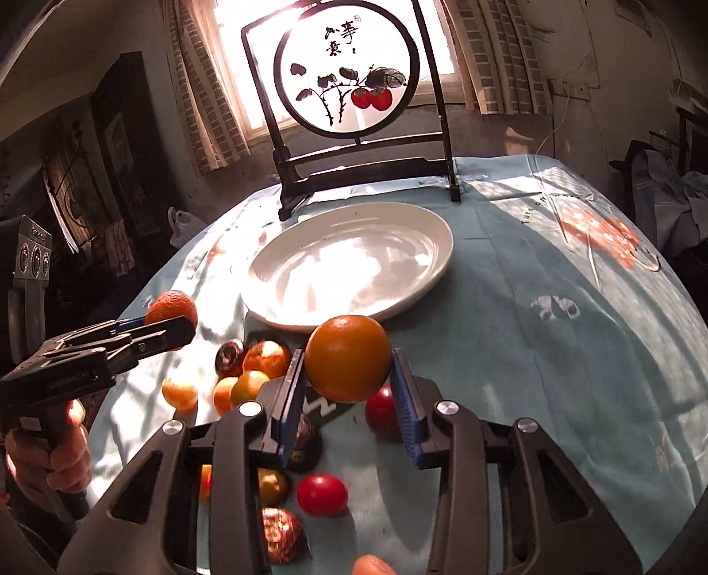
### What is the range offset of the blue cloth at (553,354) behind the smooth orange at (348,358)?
6.5 centimeters

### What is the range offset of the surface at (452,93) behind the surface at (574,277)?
60.3 centimeters

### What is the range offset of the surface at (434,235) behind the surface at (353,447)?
14.9 centimeters

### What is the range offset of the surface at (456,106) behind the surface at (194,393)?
60.9 centimeters

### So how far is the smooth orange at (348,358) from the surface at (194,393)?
21.0 centimeters

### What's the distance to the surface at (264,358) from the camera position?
20.8 centimeters

